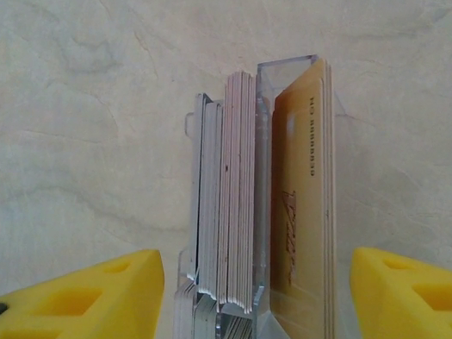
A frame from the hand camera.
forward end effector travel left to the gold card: 2.2 cm.
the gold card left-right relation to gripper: Right.
